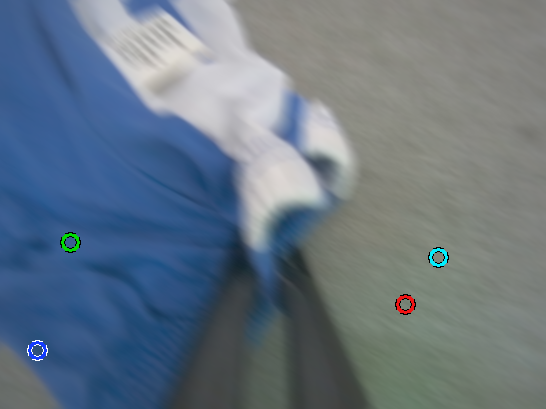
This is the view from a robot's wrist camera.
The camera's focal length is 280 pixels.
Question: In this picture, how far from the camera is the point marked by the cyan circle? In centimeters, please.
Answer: Approximately 9.1 centimeters.

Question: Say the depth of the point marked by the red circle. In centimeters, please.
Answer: I'd estimate 9.1 centimeters.

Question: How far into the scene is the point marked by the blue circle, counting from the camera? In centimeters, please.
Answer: 9.3 centimeters from the camera.

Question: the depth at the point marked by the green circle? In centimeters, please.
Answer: 10.0 centimeters, roughly.

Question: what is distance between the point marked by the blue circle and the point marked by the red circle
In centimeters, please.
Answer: About 12.8 centimeters apart.

